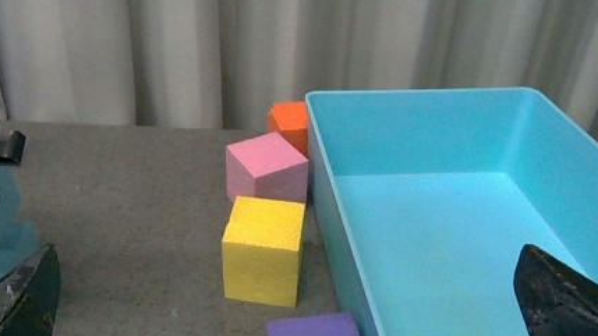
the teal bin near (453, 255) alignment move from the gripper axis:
0.189 meters to the right, then 0.269 meters down
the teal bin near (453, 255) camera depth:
0.491 meters
